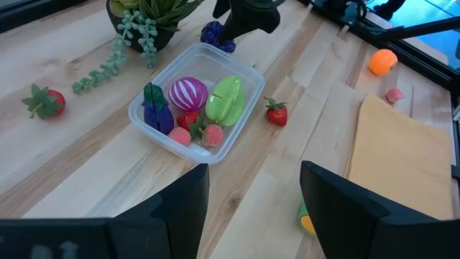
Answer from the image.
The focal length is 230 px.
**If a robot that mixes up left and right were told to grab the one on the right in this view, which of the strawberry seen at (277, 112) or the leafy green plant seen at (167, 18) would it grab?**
the leafy green plant

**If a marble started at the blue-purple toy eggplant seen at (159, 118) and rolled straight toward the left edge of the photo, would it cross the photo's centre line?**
no

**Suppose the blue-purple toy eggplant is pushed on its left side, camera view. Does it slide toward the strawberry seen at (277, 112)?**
yes

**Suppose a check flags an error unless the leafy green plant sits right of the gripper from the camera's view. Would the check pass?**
no

